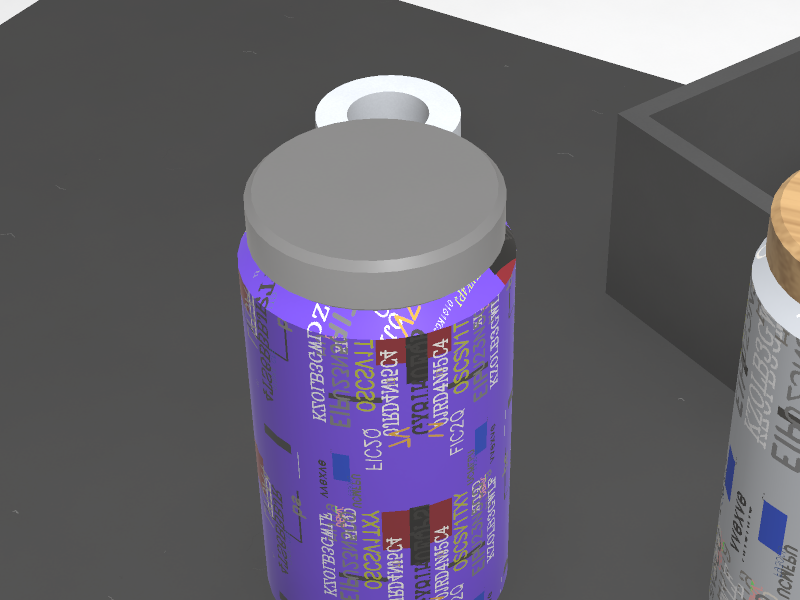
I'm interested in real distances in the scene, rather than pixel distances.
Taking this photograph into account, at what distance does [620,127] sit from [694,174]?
3.6 centimetres

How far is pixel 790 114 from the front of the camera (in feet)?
2.05

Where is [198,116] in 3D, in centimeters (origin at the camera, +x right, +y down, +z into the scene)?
(-8.2, -7.5, 72.3)

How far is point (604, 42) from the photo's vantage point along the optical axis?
763 mm

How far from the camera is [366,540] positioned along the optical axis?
466 mm

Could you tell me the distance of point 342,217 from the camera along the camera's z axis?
42.8cm

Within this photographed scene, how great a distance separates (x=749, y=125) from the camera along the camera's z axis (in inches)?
24.21

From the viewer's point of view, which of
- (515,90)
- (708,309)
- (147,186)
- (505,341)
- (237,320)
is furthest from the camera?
(515,90)

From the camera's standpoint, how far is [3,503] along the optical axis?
552 mm

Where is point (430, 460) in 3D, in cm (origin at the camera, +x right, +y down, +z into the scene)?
(0.8, 4.1, 45.1)

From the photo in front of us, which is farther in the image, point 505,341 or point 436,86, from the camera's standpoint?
point 436,86

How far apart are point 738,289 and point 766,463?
0.13 meters

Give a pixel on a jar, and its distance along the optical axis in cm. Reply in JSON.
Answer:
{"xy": [380, 362], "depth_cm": 42.7}

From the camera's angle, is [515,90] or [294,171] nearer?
[294,171]

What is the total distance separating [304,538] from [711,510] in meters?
0.14

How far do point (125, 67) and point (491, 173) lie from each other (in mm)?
349

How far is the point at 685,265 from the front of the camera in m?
0.58

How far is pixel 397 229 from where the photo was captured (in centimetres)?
42.4
